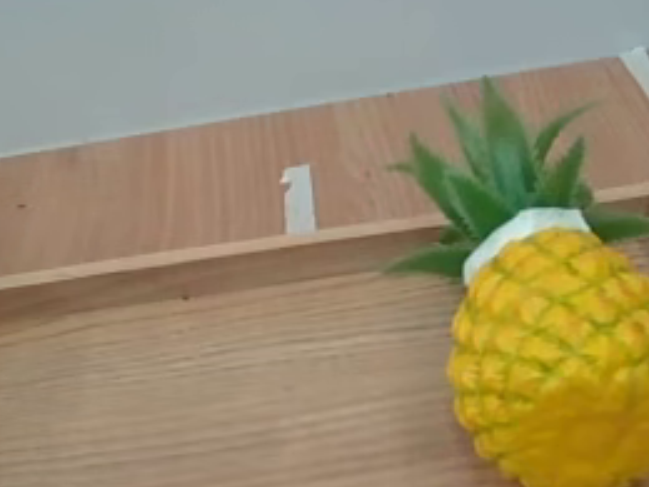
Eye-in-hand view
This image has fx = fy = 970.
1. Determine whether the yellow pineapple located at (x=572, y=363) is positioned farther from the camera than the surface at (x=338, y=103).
Nope
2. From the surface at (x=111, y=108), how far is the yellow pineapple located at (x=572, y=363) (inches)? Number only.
12.7
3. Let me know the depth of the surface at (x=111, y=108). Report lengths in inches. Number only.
18.9
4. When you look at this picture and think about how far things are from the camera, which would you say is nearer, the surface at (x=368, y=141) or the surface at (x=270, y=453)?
surface at (x=270, y=453)
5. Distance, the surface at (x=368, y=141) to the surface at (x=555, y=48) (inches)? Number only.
4.2
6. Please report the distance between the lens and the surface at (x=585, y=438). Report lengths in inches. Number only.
8.7
